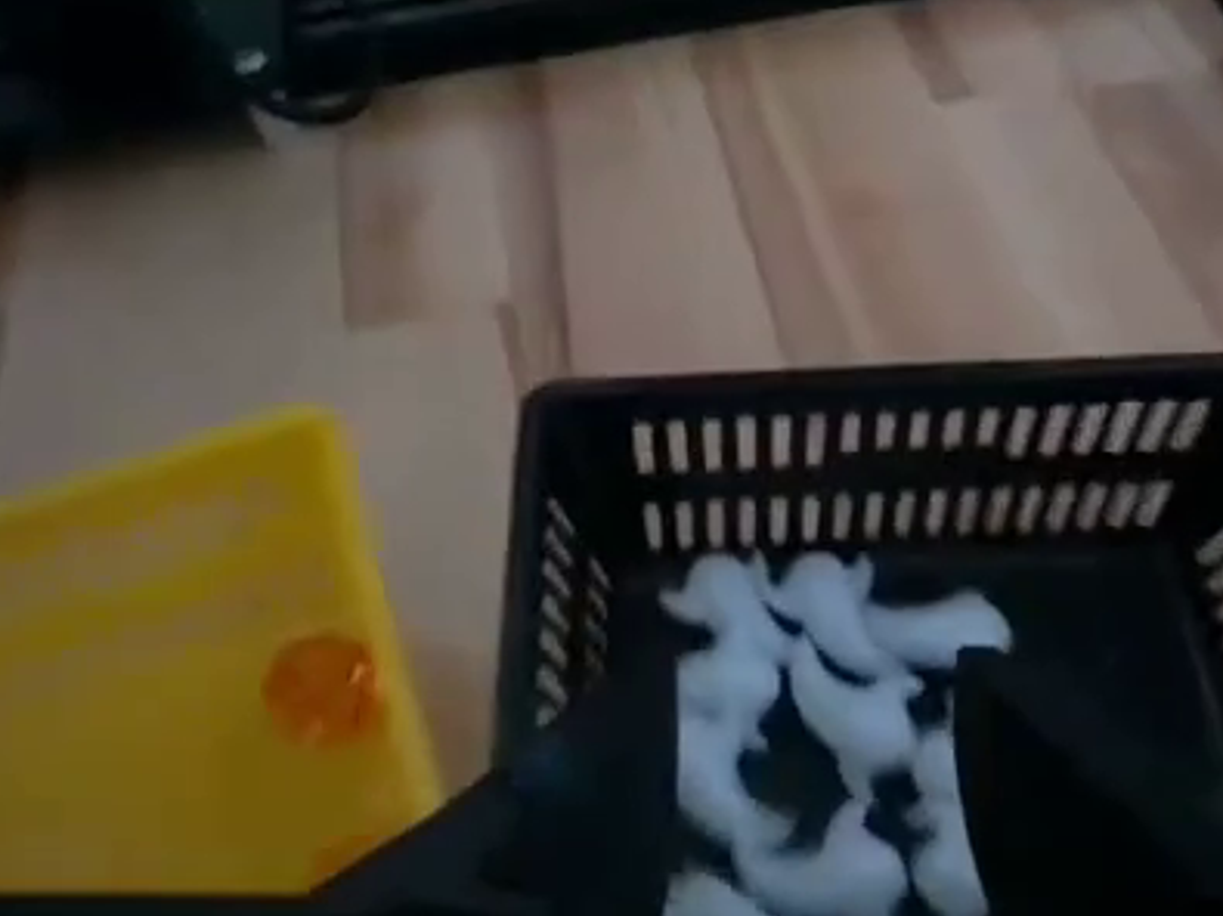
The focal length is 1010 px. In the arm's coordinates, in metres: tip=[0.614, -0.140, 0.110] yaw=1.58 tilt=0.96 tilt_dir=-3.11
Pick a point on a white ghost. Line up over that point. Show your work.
White ghost: pixel (834, 886)
Where the gripper would land: (784, 898)
Offset right in the picture: about 0.009 m
Offset up in the picture: about 0.002 m
Picture right, in the arm's axes = (cos(yaw), sin(yaw)) = (cos(1.58), sin(1.58)) = (-0.009, 1.000)
Picture up, in the arm's axes = (-sin(yaw), cos(yaw)) = (-1.000, -0.009)
Move = offset right * picture right + offset up * picture up = 0.009 * (-0.009, 1.000) + 0.002 * (-1.000, -0.009) = (-0.002, 0.009) m
Target = tip + move = (0.614, -0.140) + (-0.002, 0.009) = (0.612, -0.131) m
Distance to move = sqrt((-0.002)^2 + 0.009^2) = 0.009 m
Lined up to begin with (within 0.02 m)? 0.009 < 0.02, so yes
